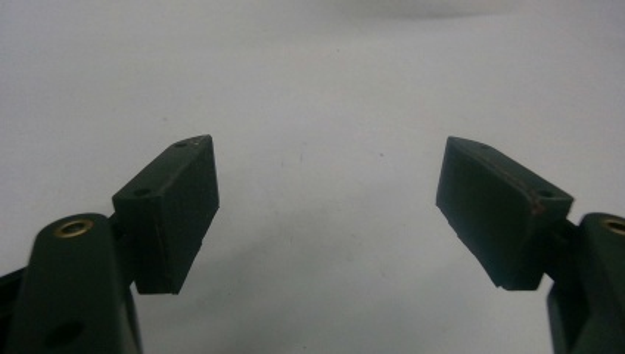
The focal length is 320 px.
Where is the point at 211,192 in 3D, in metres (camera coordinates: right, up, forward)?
(-0.032, -0.005, 0.101)

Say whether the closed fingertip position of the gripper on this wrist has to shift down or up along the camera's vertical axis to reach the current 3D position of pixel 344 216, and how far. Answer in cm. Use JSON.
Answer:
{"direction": "down", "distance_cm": 2.1}

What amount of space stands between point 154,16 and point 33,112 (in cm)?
9.2

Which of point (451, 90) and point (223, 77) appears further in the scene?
point (451, 90)

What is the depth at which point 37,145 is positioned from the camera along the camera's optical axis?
0.122 m

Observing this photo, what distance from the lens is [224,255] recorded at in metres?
0.114

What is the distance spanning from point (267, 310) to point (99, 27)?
0.173m

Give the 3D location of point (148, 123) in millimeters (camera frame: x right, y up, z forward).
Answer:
(-73, 24, 140)

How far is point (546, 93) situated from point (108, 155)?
28.7 centimetres

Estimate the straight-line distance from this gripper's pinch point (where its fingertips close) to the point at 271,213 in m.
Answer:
0.035

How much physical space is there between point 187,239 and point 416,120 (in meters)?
0.147

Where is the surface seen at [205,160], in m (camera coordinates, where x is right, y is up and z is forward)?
(-0.032, 0.005, 0.097)

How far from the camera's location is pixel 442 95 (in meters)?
0.207

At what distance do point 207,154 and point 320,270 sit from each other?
5.9cm

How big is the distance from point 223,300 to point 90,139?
0.086 metres

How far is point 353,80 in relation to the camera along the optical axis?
195 millimetres

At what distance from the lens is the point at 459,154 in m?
0.097

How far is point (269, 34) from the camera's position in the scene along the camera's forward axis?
204mm

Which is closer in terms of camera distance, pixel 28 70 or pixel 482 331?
pixel 482 331

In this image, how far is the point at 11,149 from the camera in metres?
0.118

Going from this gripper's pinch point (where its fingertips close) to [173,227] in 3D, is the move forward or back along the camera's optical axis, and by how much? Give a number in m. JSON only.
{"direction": "back", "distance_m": 0.031}

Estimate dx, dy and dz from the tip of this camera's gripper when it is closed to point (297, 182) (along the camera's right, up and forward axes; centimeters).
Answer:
(-1.2, -0.7, 3.3)

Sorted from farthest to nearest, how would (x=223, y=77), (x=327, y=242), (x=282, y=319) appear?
(x=223, y=77), (x=327, y=242), (x=282, y=319)

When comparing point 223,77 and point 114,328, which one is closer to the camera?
point 114,328

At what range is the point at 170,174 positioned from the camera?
7.9 cm

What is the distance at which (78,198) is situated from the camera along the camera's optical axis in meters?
0.114

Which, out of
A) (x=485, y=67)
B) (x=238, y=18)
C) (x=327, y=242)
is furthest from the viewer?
(x=485, y=67)
